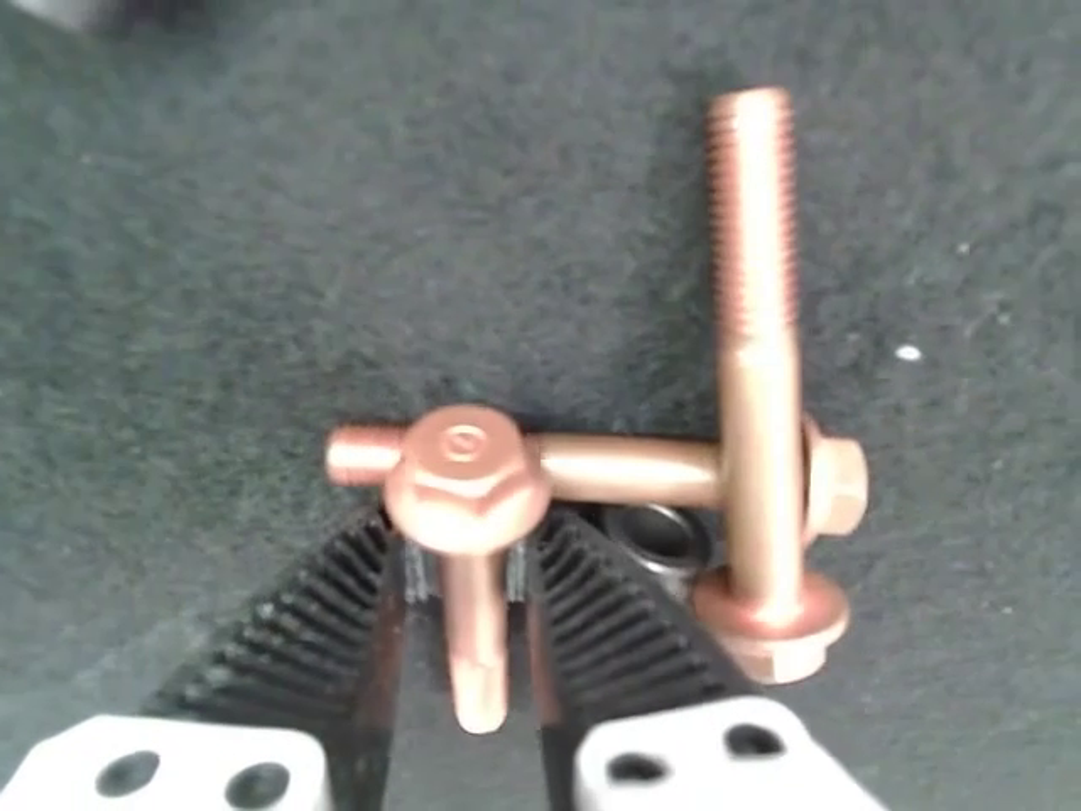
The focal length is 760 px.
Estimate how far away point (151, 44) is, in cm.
9.5
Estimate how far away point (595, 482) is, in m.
0.112
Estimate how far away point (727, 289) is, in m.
0.099
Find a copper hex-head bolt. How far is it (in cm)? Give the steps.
Position in the image: (771, 612)
Edge pixels: (713, 104), (779, 681)
Size in the image = √((779 − 713)² + (681 − 104)²) = 581 px
Actual size ≈ 7.7 cm
Distance from the camera = focal length × actual size ÷ size in the image = 760 × 7.7 ÷ 581 = 10.1 cm
